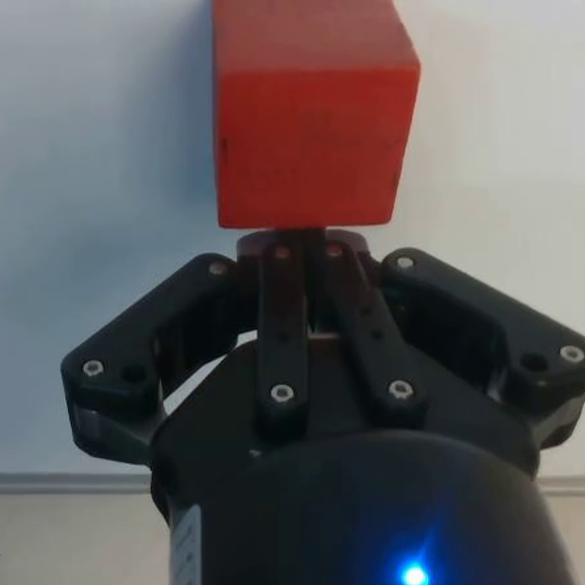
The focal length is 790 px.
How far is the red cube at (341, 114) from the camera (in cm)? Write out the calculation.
Actual span ≈ 4.4 cm
Endpoints: (215, 114), (412, 114)
Span in pixels = 412 - 215 = 197 px
Distance = focal length × actual span / span in pixels = 790 × 4.4 / 197 = 17.6 cm
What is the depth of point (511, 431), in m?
0.138
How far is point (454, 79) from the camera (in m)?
0.255
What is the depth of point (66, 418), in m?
0.374
